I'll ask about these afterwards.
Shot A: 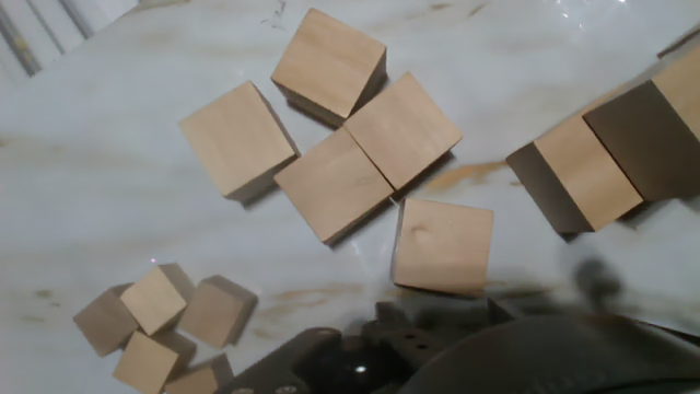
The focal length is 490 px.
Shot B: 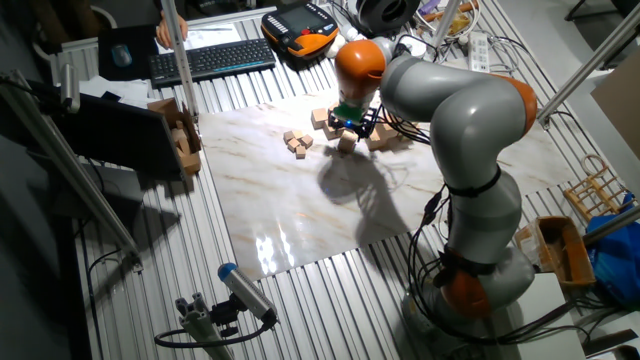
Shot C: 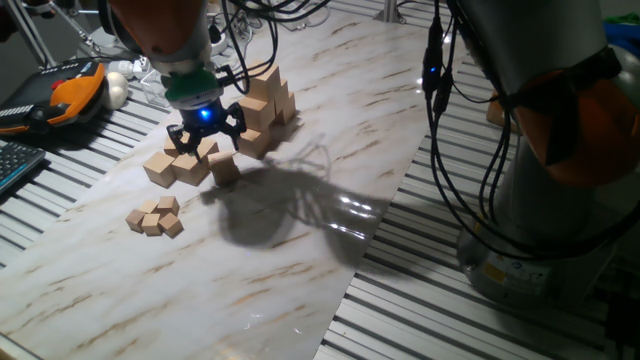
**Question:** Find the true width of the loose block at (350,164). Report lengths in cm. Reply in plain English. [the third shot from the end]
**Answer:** The loose block at (350,164): about 4.8 cm.

